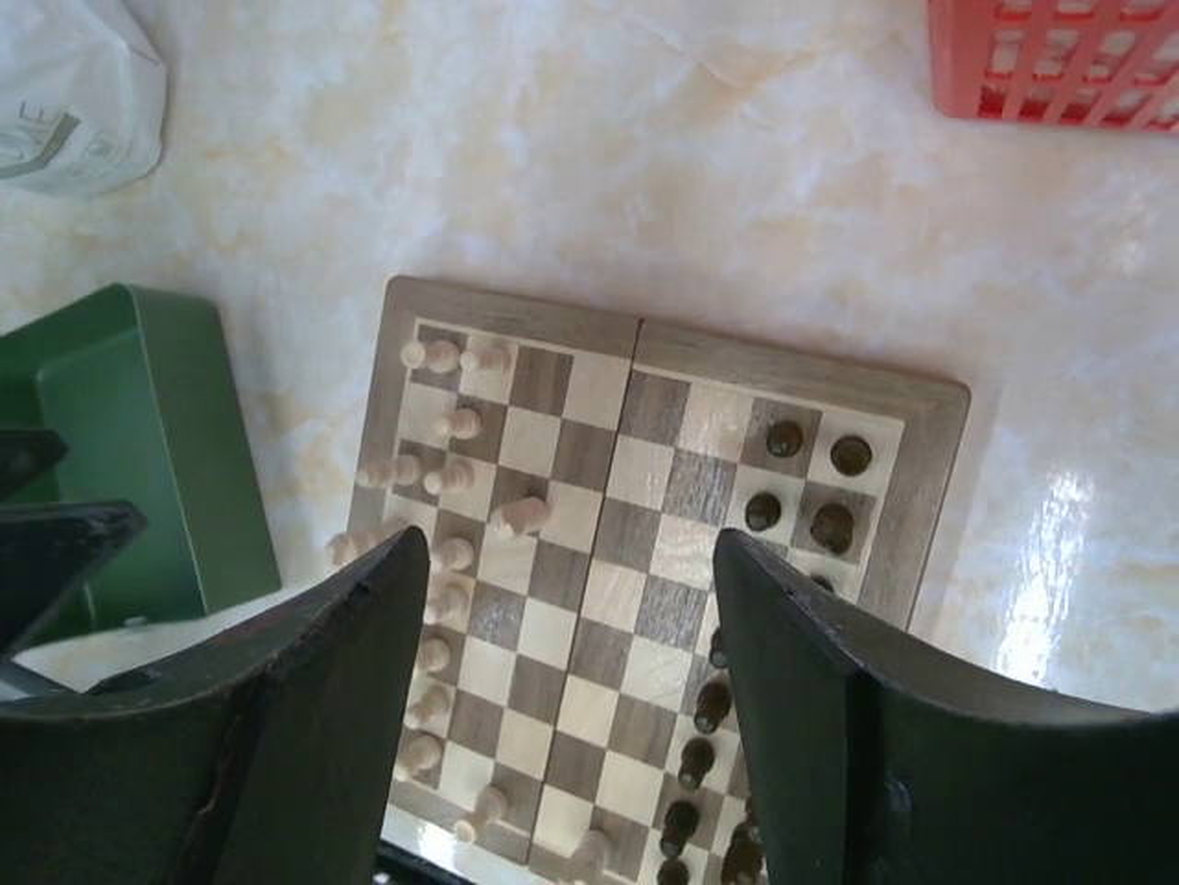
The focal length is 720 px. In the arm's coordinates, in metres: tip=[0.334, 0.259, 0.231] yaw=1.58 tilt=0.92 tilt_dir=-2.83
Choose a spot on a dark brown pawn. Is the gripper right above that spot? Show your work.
Dark brown pawn: at (697, 756)
Where the gripper would land: (726, 492)
Offset right in the image ≈ -0.011 m
Offset up in the image ≈ -0.123 m
Image right, in the arm's axes = (cos(yaw), sin(yaw)) = (cos(1.58), sin(1.58)) = (-0.009, 1.000)
Image up, in the arm's axes = (-sin(yaw), cos(yaw)) = (-1.000, -0.009)
Move = offset right · image right + offset up · image up = -0.011 · (-0.009, 1.000) + (-0.123) · (-1.000, -0.009) = (0.123, -0.010) m
Target = tip + move = (0.334, 0.259) + (0.123, -0.010) = (0.457, 0.249) m
Distance to move = √(0.123² + (-0.010)²) = 0.123 m
Lined up (within 0.02 m)? 0.123 ≥ 0.02, so no
